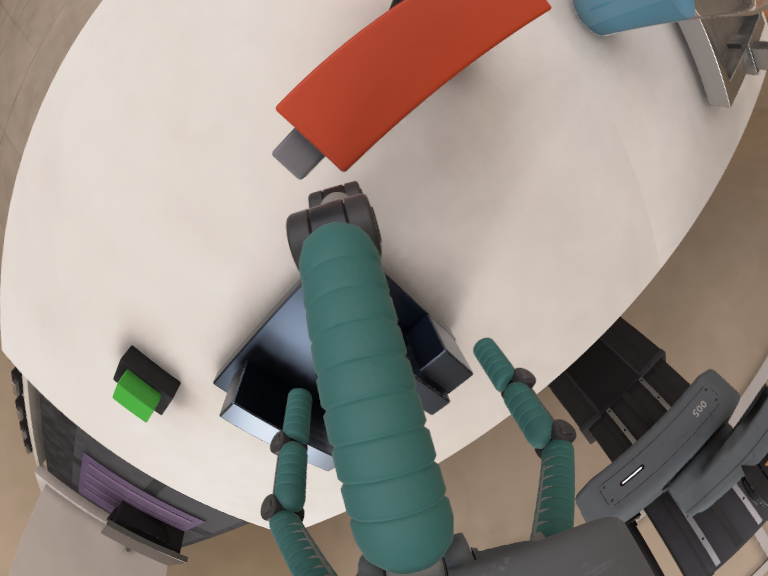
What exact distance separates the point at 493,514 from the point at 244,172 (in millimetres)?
1646

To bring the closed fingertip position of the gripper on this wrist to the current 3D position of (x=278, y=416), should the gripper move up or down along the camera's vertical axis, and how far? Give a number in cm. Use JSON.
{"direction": "down", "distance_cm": 8.5}

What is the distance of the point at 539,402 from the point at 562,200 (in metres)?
0.204

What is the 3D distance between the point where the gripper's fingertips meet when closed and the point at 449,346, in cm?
7.9

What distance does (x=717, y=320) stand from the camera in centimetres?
82.2

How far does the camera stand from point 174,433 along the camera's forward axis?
31.6 centimetres

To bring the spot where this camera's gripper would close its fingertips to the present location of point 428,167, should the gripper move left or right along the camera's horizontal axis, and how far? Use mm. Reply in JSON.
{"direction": "right", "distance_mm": 38}

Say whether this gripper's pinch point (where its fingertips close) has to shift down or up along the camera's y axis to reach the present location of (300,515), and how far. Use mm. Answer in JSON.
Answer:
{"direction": "down", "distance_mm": 87}

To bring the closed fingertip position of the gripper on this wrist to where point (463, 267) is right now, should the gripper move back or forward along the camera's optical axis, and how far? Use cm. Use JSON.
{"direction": "forward", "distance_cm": 9.2}

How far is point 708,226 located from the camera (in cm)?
104.9

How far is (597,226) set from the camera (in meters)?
0.268

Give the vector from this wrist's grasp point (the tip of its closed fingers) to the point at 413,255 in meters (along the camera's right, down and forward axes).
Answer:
(0.028, -0.050, 0.081)

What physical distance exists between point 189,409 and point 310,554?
0.991 ft

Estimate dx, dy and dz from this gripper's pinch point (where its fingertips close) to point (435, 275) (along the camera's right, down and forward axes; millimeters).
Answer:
(49, -34, 92)

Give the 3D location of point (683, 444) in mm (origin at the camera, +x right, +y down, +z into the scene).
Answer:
(389, 203, 223)

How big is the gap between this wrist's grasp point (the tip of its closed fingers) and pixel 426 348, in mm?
69

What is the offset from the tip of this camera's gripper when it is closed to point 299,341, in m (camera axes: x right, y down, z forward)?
(-0.069, 0.023, 0.079)

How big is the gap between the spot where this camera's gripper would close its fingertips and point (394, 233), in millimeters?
98

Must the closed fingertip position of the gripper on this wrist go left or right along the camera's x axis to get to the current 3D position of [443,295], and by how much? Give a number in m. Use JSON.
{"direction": "right", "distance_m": 0.058}

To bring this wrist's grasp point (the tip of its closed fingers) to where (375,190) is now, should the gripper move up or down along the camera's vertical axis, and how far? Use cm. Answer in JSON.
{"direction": "up", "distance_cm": 9.8}
